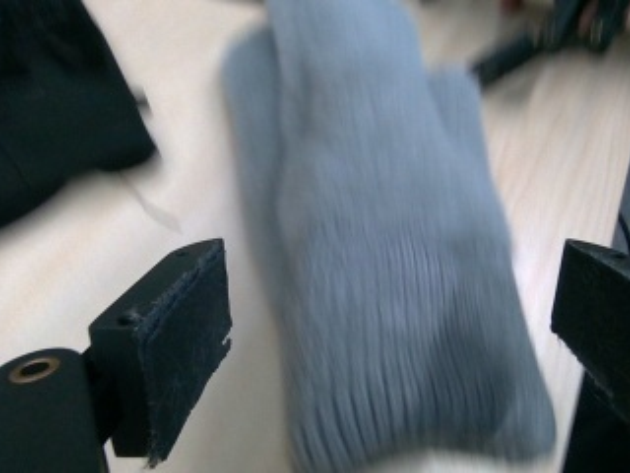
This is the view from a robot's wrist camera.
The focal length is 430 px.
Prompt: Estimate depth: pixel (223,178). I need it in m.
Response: 0.210 meters or so.

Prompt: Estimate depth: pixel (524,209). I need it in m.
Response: 0.220 meters or so.

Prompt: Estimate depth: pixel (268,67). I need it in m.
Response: 0.216 meters or so.

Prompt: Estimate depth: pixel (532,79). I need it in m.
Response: 0.266 meters or so.

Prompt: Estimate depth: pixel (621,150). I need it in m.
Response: 0.247 meters or so.

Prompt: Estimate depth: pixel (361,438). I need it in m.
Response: 0.121 meters or so.

